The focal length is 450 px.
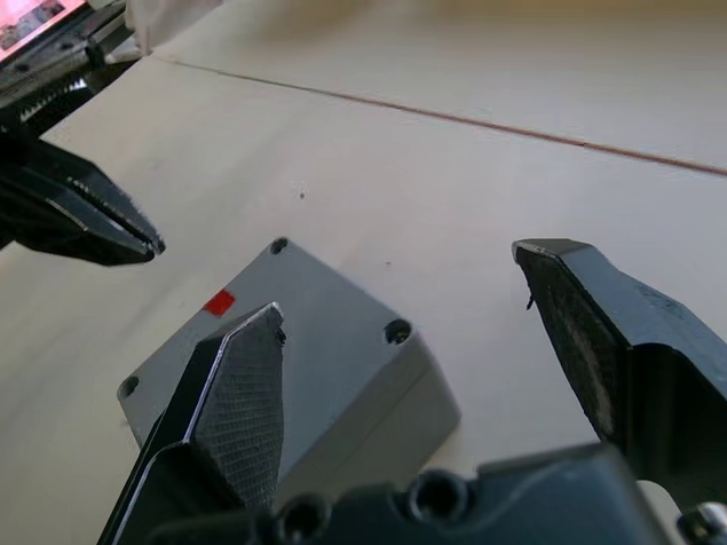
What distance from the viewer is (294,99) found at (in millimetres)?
346

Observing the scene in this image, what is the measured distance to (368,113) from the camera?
0.960 feet

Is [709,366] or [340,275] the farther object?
[340,275]

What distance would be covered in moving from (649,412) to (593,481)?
0.02 meters

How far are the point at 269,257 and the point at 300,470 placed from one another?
7.9 cm

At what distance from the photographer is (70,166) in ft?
0.48

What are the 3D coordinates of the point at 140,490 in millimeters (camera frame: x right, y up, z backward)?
(-30, -29, -59)

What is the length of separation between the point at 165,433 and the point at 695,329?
76 mm

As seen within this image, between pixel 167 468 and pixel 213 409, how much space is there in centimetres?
1.0

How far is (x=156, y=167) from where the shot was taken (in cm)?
37.2

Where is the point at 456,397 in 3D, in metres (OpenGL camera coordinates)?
(0.032, -0.043, -0.156)

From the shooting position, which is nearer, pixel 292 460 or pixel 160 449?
pixel 160 449

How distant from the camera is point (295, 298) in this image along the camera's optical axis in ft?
0.48

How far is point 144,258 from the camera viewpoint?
14.1 cm

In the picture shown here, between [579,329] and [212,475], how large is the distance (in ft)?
0.20

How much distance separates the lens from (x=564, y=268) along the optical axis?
3.00 inches

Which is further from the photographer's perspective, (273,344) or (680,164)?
(680,164)

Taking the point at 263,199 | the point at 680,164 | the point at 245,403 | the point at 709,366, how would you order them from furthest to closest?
the point at 263,199 → the point at 680,164 → the point at 245,403 → the point at 709,366

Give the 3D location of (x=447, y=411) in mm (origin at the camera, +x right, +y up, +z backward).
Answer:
(27, -45, -145)

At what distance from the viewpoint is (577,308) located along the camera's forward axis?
72mm

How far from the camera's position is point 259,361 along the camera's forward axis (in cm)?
9.1

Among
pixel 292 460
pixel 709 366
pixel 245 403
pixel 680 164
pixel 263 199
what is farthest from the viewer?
pixel 263 199
